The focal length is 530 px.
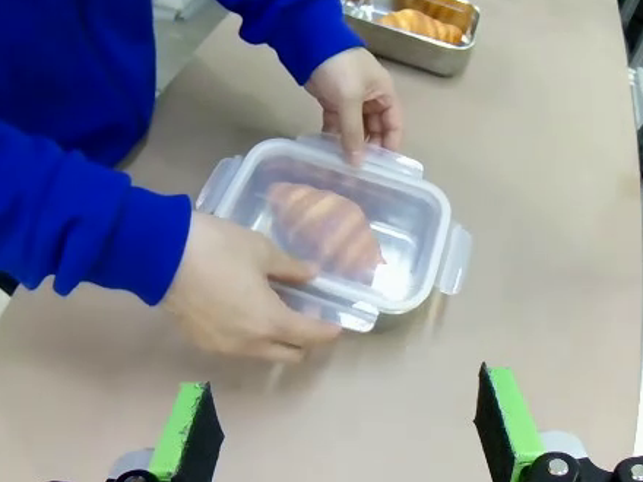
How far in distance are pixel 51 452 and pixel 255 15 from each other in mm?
427

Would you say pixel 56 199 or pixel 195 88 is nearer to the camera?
pixel 56 199

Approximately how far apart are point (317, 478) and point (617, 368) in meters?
0.305

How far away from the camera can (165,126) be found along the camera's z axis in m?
0.576

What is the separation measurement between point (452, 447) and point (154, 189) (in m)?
0.379

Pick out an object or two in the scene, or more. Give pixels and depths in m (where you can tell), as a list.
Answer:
- bare table (526,126): 0.626 m
- clear lid (417,222)

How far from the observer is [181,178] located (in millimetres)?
537

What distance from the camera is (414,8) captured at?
27.62 inches

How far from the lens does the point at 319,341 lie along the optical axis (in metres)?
0.374

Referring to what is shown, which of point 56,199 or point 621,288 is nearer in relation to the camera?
point 56,199

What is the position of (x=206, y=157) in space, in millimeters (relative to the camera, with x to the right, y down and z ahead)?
(-123, -90, 556)

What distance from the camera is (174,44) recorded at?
79.66 inches

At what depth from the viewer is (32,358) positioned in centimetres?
41.8

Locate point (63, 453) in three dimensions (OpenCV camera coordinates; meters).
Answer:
(-0.213, 0.175, 0.377)

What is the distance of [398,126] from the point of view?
50.0 cm

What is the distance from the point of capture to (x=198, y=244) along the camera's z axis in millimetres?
334

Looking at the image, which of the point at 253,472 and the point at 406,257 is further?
the point at 406,257

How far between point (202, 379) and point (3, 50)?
0.319m
